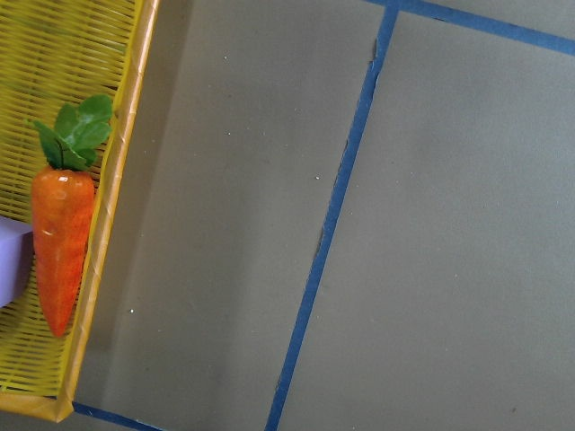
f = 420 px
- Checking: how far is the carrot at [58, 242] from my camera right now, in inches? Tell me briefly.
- The carrot at [58, 242] lies at roughly 12.1in from the camera.
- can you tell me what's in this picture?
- a yellow woven basket holding a carrot and a light purple object sits on a grey surface marked with blue lines.
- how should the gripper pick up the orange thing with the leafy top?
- grip it gently around the orange body rather than by the leaves, and lift it straight up clear of the basket's rim.
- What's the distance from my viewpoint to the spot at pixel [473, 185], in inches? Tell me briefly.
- In camera coordinates, the spot at pixel [473, 185] has a depth of 12.7in.
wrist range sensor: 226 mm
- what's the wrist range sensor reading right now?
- 226 mm
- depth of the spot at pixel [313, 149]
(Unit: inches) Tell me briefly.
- From the lens, the spot at pixel [313, 149] is about 12.8in away.
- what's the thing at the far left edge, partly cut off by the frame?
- a light purple block-like object
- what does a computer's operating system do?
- it manages the hardware and lets other programs run and share the machine's resources.
